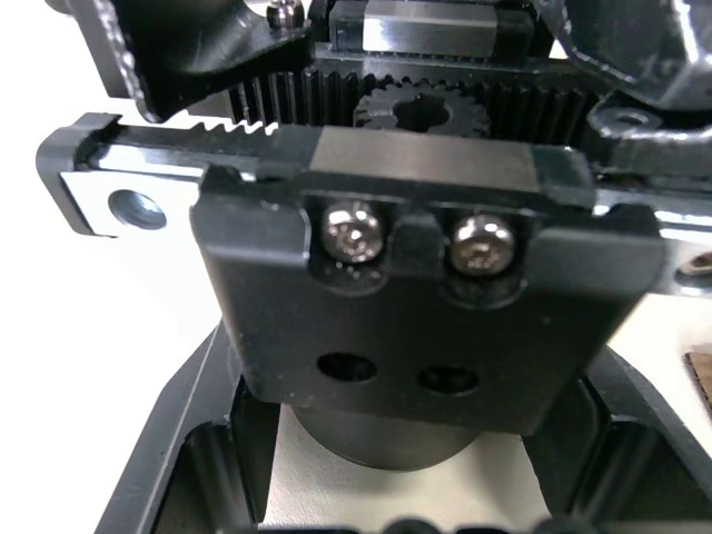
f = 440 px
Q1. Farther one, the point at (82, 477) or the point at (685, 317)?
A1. point at (685, 317)

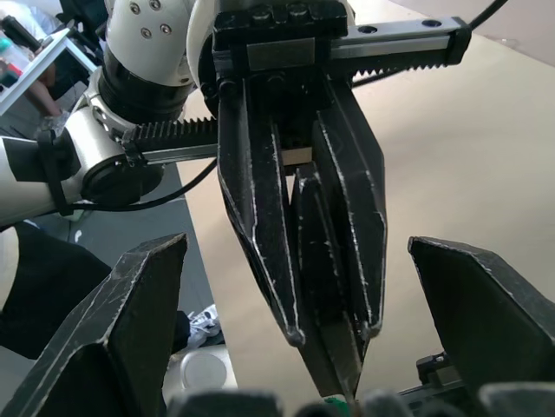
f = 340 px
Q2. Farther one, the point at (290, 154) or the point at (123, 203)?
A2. point at (123, 203)

